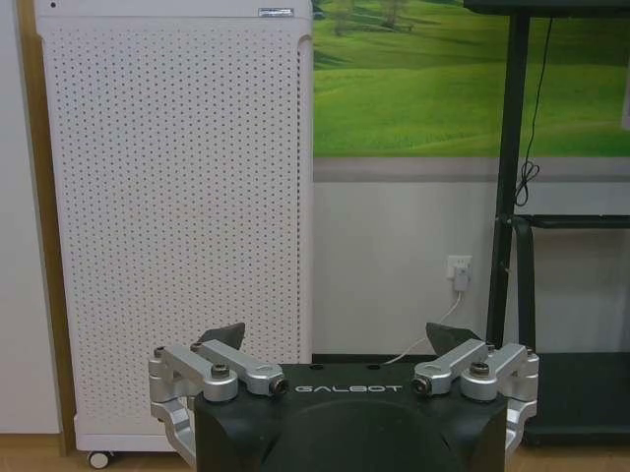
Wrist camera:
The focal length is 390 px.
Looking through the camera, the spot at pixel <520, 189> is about 50.5 inches away.
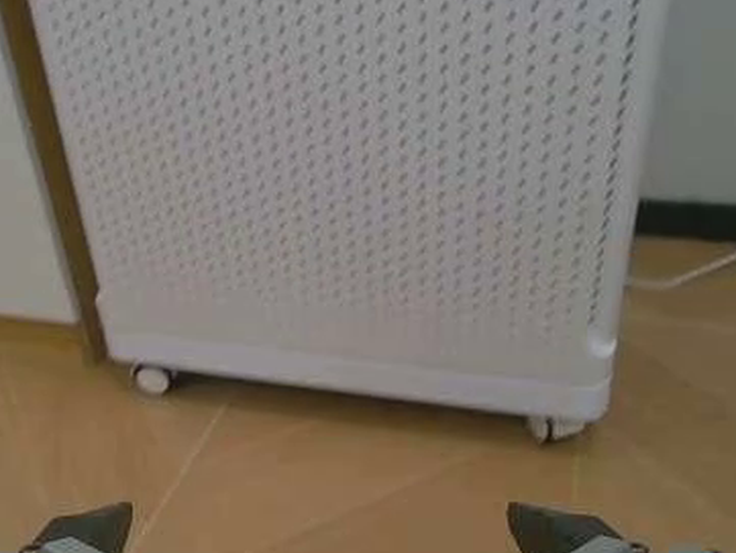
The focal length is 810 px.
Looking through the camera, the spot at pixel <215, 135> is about 30.2 inches away.
